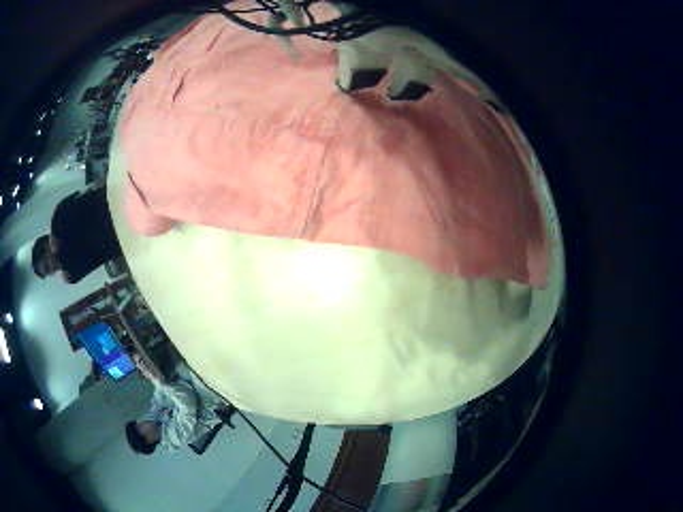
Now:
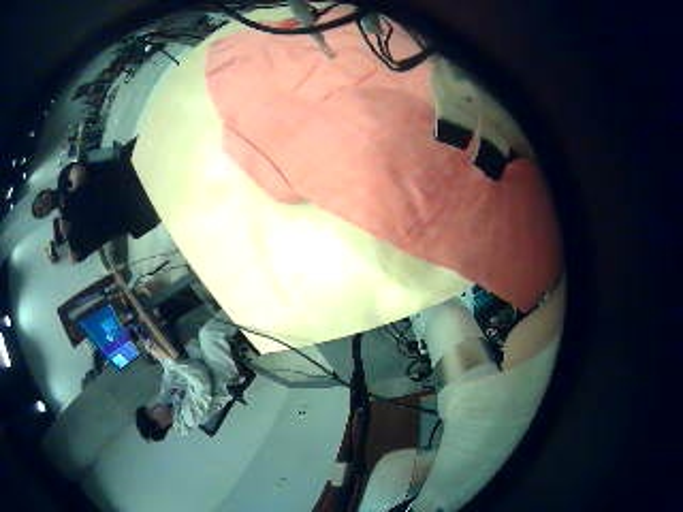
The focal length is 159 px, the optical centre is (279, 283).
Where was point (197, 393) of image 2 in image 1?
[182, 415]
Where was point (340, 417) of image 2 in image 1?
[331, 445]
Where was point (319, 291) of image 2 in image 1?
[259, 382]
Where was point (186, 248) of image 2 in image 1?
[146, 298]
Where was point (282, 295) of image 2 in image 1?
[227, 372]
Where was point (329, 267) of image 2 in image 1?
[265, 367]
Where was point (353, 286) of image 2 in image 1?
[295, 391]
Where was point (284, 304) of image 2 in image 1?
[231, 379]
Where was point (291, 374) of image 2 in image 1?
hidden
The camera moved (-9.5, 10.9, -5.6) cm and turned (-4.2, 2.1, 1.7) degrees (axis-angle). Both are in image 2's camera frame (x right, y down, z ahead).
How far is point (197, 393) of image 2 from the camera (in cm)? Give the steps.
Same point in image 1: (182, 415)
Lens distortion: too large to triangulate
Estimated depth ≈ 82.5 cm
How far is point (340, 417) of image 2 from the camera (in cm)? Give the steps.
Same point in image 1: (331, 445)
Lens distortion: too large to triangulate
Estimated depth ≈ 109.1 cm
